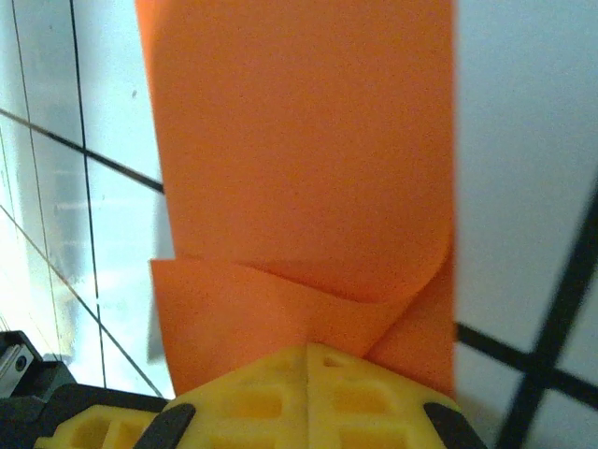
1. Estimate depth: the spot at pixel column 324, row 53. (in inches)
3.0
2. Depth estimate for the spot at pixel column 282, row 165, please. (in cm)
8.9
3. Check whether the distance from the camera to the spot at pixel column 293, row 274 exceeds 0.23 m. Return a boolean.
false
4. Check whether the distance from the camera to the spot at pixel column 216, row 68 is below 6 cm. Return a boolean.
false
